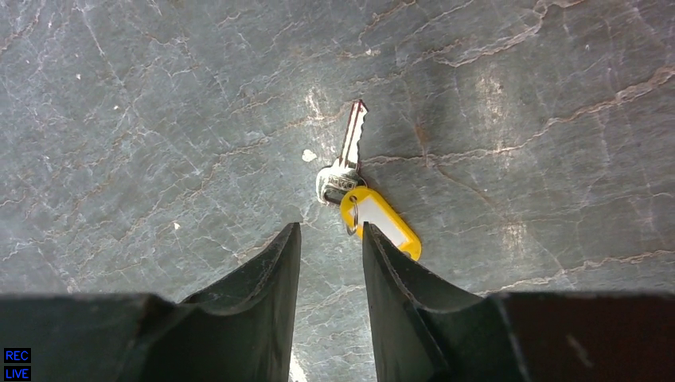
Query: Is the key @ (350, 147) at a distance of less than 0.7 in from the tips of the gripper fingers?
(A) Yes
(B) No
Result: (B) No
